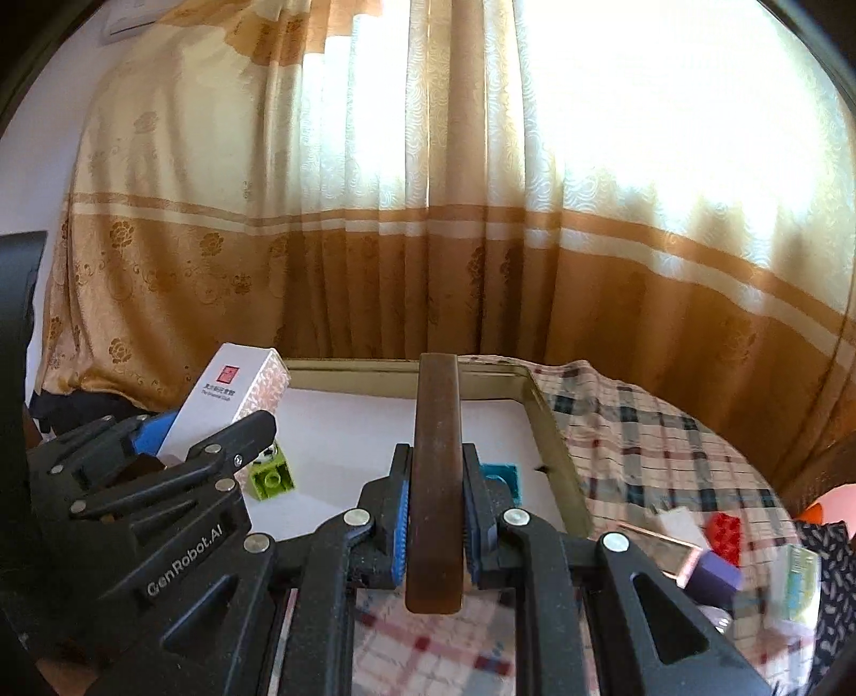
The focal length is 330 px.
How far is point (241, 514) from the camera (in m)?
0.082
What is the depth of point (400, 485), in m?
0.092
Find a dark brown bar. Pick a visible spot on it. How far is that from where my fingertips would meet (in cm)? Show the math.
Where the fingertips would meet: pixel (434, 460), depth ≈ 12.9 cm
Dark brown bar: pixel (435, 532), depth ≈ 8.9 cm
Ahead = object depth - fingertip depth = 8.9 - 12.9 = -4.0 cm
Right of the fingertips ≈ 0.0 cm
Down from the fingertips ≈ 1.1 cm
Total distance = √(ahead² + right² + down²) = √((-4.0)² + 0.0² + 1.1²) = 4.1 cm
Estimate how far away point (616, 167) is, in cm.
39.0
